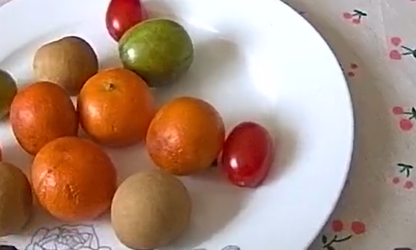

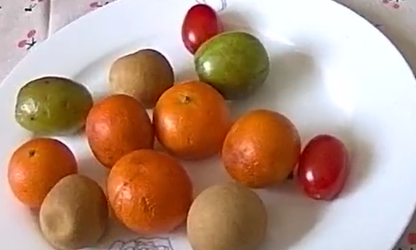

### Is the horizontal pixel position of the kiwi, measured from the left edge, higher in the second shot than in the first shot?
yes

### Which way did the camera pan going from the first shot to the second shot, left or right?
left

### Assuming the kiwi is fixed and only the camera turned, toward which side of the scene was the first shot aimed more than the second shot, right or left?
right

